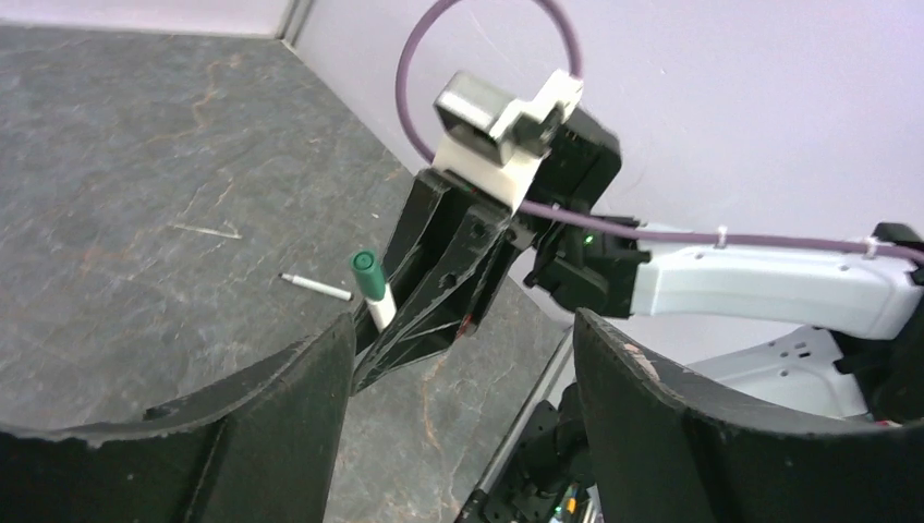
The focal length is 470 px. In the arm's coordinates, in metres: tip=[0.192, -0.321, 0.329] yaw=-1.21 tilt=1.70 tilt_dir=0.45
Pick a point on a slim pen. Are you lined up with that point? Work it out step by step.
Slim pen: pixel (317, 288)
Where the gripper would land if it went straight down: below the picture
Error right in the picture: about 0.005 m
Error up in the picture: about 0.277 m
Picture right, in the arm's axes = (cos(yaw), sin(yaw)) = (cos(-1.21), sin(-1.21)) = (0.353, -0.936)
Picture up, in the arm's axes = (-sin(yaw), cos(yaw)) = (0.936, 0.353)
Move = error right * picture right + error up * picture up = 0.005 * (0.353, -0.936) + 0.277 * (0.936, 0.353) = (0.261, 0.093) m
Goal = tip + move = (0.192, -0.321) + (0.261, 0.093) = (0.453, -0.228) m
Distance to move = sqrt(0.261^2 + 0.093^2) = 0.277 m
Lined up (within 0.02 m)? 0.277 >= 0.02, so no
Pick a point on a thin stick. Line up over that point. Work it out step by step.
Thin stick: pixel (207, 231)
Where the gripper would land if it went straight down: below the picture
Error right in the picture: about -0.121 m
Error up in the picture: about 0.291 m
Picture right, in the arm's axes = (cos(yaw), sin(yaw)) = (cos(-1.21), sin(-1.21)) = (0.353, -0.936)
Picture up, in the arm's axes = (-sin(yaw), cos(yaw)) = (0.936, 0.353)
Move = error right * picture right + error up * picture up = -0.121 * (0.353, -0.936) + 0.291 * (0.936, 0.353) = (0.230, 0.216) m
Goal = tip + move = (0.192, -0.321) + (0.230, 0.216) = (0.422, -0.105) m
Distance to move = sqrt(0.230^2 + 0.216^2) = 0.316 m
Lined up already (within 0.02 m)? 0.316 >= 0.02, so no
